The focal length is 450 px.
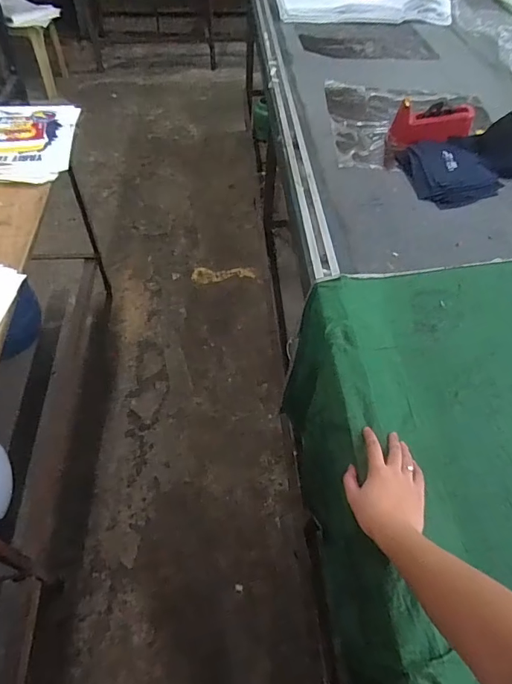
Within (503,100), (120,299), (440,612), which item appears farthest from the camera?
(120,299)

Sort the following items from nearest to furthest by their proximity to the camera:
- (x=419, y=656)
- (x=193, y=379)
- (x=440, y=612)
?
(x=440, y=612), (x=419, y=656), (x=193, y=379)

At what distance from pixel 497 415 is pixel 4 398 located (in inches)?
60.41

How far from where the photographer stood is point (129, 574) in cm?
131.1

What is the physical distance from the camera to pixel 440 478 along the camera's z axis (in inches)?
26.14

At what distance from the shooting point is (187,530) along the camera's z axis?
1.408 metres

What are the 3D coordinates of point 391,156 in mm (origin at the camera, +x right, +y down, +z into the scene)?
(368, -503, 1230)

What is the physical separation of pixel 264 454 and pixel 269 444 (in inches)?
1.44

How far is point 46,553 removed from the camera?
1327 millimetres

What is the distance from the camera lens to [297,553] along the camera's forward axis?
4.385ft

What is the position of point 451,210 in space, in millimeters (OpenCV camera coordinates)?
(459, -309, 1066)

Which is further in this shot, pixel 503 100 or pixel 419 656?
pixel 503 100

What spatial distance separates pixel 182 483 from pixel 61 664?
55.0cm

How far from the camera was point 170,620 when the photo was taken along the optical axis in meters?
1.266

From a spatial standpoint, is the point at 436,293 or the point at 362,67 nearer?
the point at 436,293

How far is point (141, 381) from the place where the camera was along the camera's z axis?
1708 mm

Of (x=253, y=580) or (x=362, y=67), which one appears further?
(x=362, y=67)

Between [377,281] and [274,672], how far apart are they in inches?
41.51

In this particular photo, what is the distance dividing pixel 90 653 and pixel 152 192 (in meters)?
2.044

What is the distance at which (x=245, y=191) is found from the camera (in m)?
2.414

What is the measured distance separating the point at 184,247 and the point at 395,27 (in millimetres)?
1256

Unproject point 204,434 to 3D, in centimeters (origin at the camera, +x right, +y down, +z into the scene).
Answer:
(-18.1, 32.4, 158.6)

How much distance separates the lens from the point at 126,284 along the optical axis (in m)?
2.068
